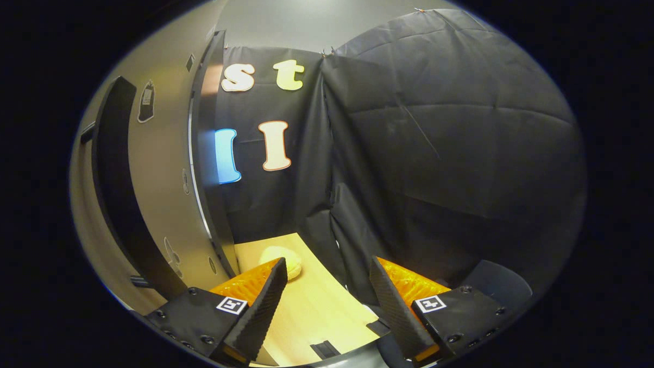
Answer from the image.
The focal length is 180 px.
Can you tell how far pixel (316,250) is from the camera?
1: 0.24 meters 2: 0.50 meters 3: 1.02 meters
3
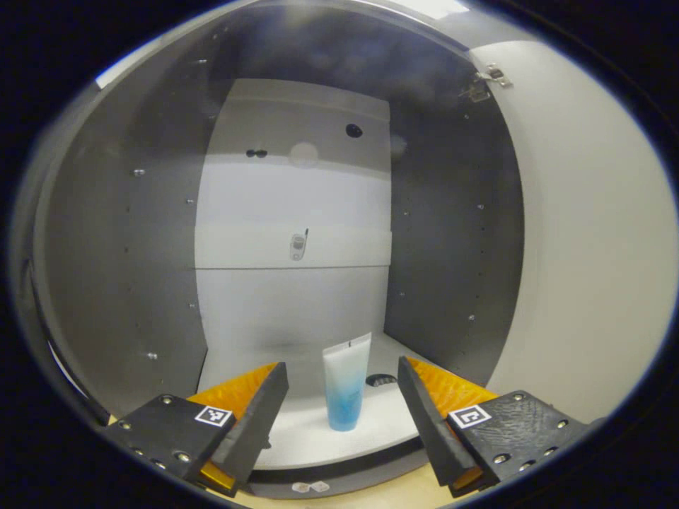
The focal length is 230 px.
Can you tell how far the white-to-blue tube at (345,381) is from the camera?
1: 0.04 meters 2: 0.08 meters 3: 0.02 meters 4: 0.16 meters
4
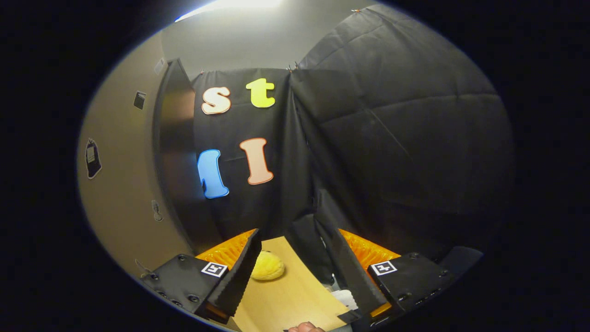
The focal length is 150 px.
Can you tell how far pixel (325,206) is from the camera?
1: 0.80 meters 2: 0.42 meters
1
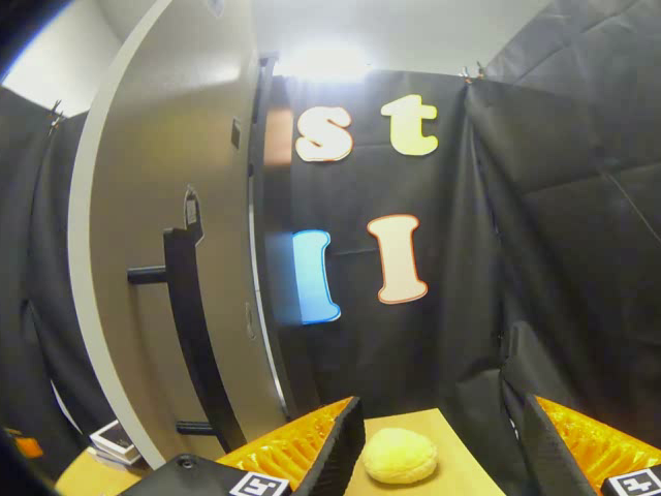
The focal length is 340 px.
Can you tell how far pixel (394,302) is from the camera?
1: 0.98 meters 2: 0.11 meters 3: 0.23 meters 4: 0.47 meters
1
